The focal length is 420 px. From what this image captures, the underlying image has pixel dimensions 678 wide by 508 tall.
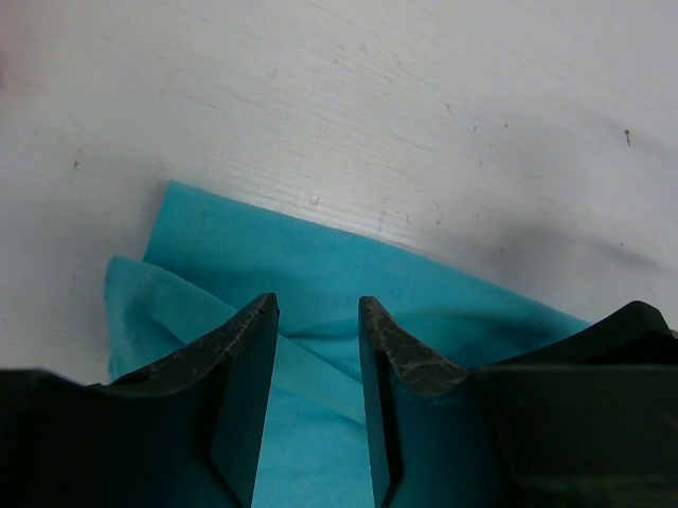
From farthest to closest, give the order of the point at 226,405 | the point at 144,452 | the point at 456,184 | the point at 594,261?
the point at 594,261
the point at 456,184
the point at 226,405
the point at 144,452

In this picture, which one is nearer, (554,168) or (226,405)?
(226,405)

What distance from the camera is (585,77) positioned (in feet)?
0.788

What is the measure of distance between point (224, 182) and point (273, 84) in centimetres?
5.1

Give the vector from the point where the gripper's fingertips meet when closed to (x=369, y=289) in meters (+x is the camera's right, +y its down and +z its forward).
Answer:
(0.024, -0.001, 0.056)

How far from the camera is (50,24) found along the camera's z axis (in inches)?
6.49

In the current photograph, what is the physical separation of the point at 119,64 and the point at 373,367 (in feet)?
0.541

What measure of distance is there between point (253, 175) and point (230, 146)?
16mm

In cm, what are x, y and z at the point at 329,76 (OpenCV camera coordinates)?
(0.0, -8.7, 19.8)

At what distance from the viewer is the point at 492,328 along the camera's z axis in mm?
230

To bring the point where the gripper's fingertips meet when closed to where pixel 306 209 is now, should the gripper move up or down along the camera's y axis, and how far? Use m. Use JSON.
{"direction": "up", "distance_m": 0.040}

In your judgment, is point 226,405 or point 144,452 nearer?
point 144,452

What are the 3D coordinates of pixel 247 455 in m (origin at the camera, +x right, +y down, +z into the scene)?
(-0.021, 0.049, 0.102)

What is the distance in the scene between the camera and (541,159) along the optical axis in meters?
0.236

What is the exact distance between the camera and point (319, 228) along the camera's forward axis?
19.8cm

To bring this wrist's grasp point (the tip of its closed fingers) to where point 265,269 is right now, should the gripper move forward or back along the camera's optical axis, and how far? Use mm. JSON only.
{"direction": "forward", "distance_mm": 40}

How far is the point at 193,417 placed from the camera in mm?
64

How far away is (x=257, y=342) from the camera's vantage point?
0.376 ft

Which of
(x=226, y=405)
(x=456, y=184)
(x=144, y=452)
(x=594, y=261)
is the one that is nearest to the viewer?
(x=144, y=452)

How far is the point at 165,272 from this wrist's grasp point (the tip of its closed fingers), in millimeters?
62

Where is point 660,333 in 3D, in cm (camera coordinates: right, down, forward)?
(12.9, 3.0, 16.1)

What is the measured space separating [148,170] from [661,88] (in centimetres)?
30.4

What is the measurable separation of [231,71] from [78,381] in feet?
0.496

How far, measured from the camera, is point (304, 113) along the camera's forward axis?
196 mm

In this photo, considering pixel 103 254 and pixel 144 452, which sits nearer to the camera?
pixel 144 452

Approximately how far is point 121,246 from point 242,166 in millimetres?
63

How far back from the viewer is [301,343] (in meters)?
0.194
